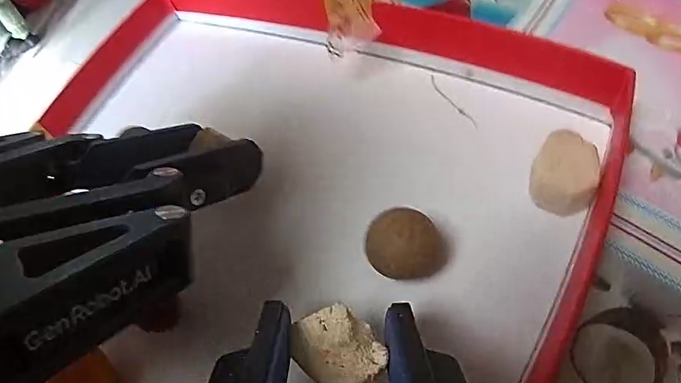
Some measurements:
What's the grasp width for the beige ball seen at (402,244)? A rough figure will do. 24 mm
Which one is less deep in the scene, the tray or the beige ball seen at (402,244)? The beige ball
